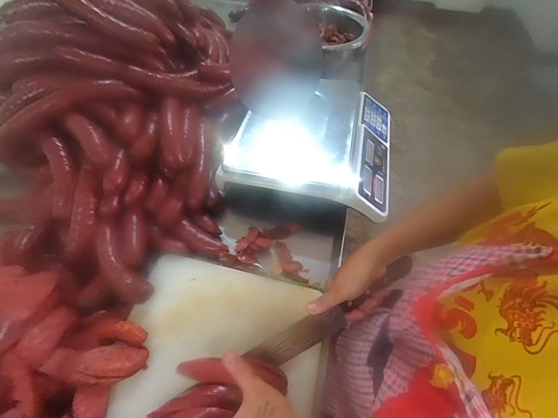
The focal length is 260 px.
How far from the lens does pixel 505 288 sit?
0.185 meters

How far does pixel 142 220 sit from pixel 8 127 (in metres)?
0.263

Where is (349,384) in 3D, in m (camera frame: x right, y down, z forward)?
(0.096, 0.241, 0.357)

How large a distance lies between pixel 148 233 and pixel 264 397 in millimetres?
322

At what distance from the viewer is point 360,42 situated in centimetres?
80.9

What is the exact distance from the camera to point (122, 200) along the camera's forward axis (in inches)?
17.32

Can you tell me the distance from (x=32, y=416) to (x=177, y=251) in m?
0.254

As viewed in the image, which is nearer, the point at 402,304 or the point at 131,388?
the point at 402,304

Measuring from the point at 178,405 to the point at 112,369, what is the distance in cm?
10.7

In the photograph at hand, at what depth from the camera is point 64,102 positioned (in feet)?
1.455

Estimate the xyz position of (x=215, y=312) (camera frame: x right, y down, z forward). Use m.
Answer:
(-0.098, 0.160, 0.401)

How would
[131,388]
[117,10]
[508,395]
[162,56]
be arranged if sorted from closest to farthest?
[508,395], [131,388], [117,10], [162,56]

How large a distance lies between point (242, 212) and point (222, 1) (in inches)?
49.95

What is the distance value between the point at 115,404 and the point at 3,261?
0.286m

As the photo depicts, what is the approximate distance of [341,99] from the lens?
1.818 ft

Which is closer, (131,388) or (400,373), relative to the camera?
(400,373)

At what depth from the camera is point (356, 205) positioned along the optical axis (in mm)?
466

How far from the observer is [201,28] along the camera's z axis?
2.309 feet

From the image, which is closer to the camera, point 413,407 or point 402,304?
point 413,407

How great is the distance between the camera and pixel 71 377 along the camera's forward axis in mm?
333

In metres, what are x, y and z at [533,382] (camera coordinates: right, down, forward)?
(0.152, 0.103, 0.155)

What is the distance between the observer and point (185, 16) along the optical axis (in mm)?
611

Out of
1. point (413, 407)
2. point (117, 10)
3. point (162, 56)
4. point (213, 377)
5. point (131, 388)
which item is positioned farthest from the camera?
point (162, 56)
